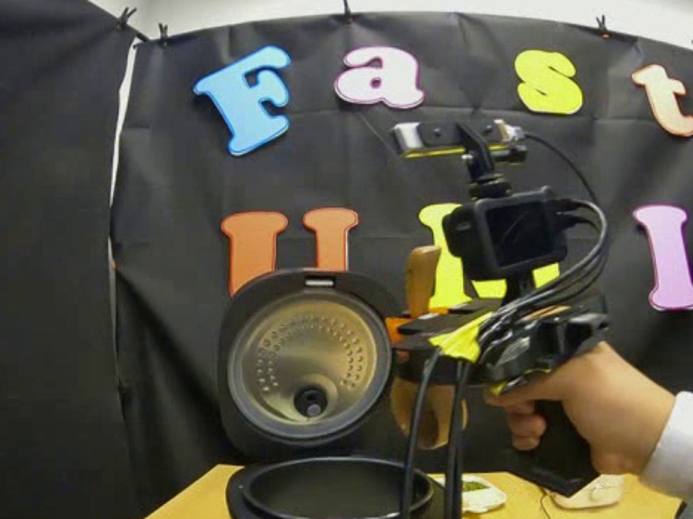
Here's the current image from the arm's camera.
1. If I'm looking through this camera, how far away is the spot at pixel (x=189, y=71)? Tell me briefly.
119.6 cm or so.
2. Report the depth value at the spot at pixel (x=380, y=135). Tell me briefly.
That's 110.8 cm.
3. Could you estimate how far the spot at pixel (x=309, y=110) is from the camera? Tell me briefly.
It's 113.7 cm away.
4. Which one's nearer, the spot at pixel (x=442, y=37) or the spot at pixel (x=468, y=447)? Tell me briefly.
The spot at pixel (x=468, y=447) is the nearer one.
5. Can you tell how far the spot at pixel (x=576, y=380) is from the camera? Tell me briefly.
Maybe 24.9 cm.
6. Find the distance between the spot at pixel (x=374, y=146) and the camera. Tell me briefly.
110.5 cm.
